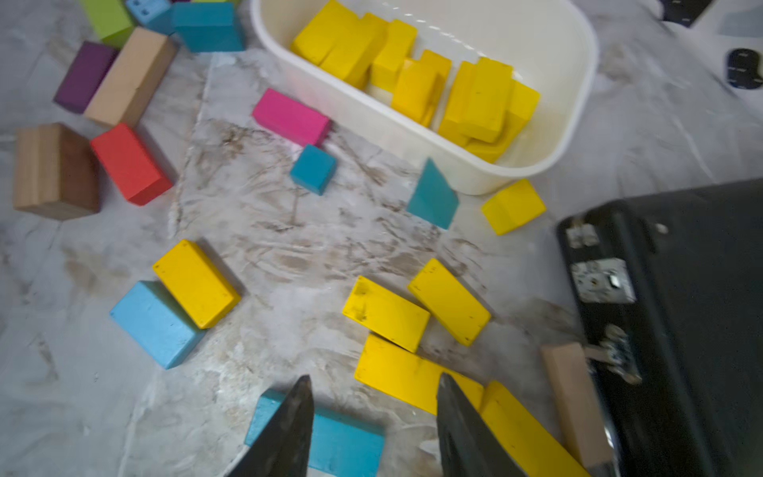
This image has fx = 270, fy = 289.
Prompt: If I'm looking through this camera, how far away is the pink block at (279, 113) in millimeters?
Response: 227

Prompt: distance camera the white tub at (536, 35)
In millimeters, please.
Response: 232

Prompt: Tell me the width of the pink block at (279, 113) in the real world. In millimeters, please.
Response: 30

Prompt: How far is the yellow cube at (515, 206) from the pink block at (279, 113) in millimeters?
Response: 205

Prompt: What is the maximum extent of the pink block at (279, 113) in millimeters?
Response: 62

